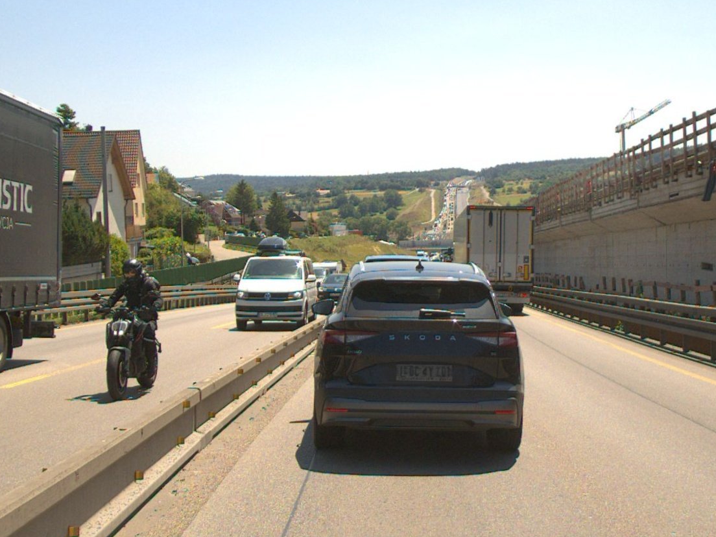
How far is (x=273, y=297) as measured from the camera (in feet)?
93.5

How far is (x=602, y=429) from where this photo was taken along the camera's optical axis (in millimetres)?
10483

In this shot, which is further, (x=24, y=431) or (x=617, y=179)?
(x=617, y=179)

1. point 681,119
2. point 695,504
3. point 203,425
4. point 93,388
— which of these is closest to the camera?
point 695,504

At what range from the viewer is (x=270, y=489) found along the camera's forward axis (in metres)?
7.48

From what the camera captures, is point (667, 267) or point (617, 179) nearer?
point (667, 267)

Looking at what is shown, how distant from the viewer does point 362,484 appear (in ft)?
25.4

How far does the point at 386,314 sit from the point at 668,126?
2648cm

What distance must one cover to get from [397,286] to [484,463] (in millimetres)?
1557

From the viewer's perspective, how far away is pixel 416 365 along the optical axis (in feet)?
26.9

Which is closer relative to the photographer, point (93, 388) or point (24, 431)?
point (24, 431)

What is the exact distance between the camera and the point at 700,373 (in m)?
16.4

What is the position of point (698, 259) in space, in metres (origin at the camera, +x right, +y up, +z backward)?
(11.28, 0.27, -34.39)

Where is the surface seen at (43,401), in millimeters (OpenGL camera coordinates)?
(-3778, -1519, -12688)

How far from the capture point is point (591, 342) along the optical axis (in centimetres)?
2373

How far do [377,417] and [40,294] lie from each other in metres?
10.7

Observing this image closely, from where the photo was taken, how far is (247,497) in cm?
719

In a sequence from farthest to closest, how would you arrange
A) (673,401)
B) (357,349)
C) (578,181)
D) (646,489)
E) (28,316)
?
(578,181) > (28,316) > (673,401) > (357,349) > (646,489)

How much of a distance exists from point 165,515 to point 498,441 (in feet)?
11.1

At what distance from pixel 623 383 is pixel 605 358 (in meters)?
4.37

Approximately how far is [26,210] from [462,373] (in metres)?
10.4

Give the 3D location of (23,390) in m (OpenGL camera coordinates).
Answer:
(-4.34, -1.52, -13.74)

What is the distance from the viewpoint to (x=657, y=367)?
57.9 ft
